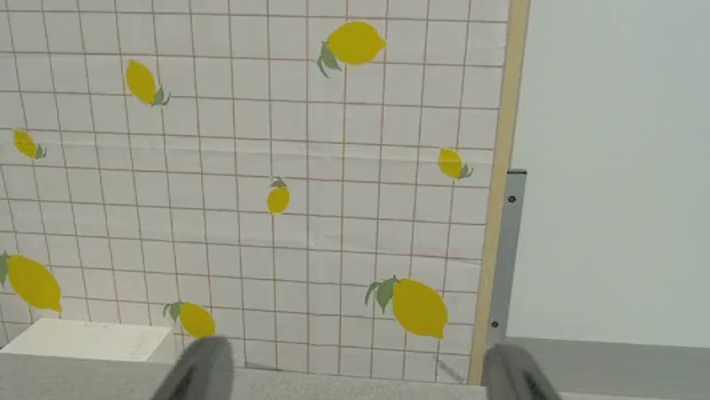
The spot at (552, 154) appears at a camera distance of forty inches.
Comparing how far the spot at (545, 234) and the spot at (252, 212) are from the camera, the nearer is the spot at (252, 212).
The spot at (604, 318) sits forty-three inches from the camera.
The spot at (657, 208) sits forty inches from the camera.
